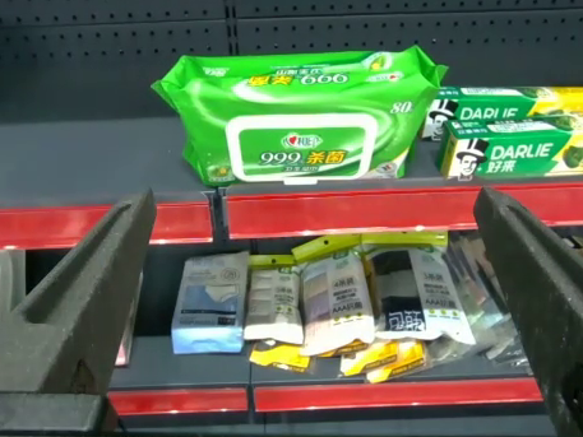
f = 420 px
[request] How far does the camera sit from the spot at [445, 129] in inches? Tell me briefly.
[reply] Roughly 15.0in.
[request] I'm checking: the spot at [277, 249] further than 58in from the camera? True or false?
[reply] False.
[request] Give an estimate of the distance between the spot at [228, 274] and the spot at [276, 114]. (in inches) Tell me briefly.
[reply] About 19.8in, straight-line.
